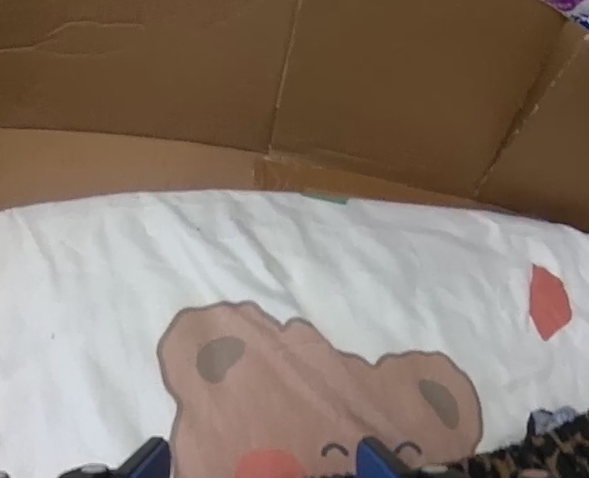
Check whether the surface at (451, 227) lies at a greater depth than the surface at (55, 269). Answer yes or no. -> Yes.
i need the depth for the surface at (320, 193)
Give it in meters. -> 0.391m.
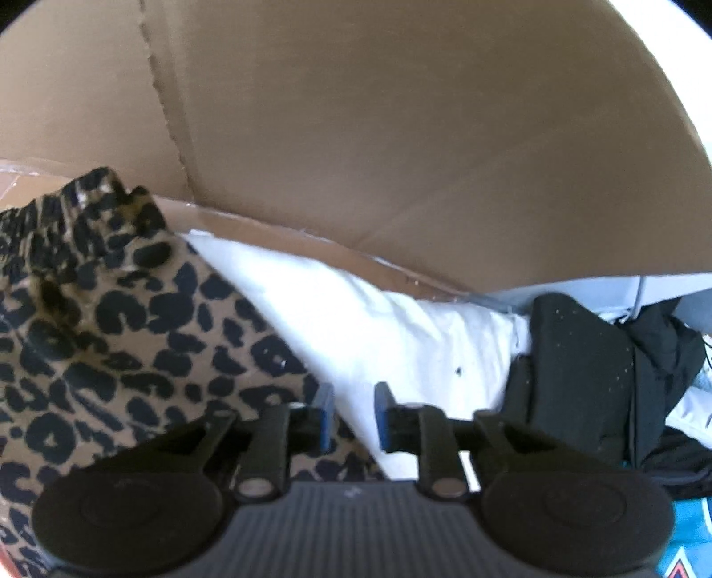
Check whether the surface at (436, 306) lies at a greater depth than the surface at (79, 307). Answer yes or no. -> Yes.
i need the depth for the surface at (520, 503)
Give it in meters. -> 0.050m.
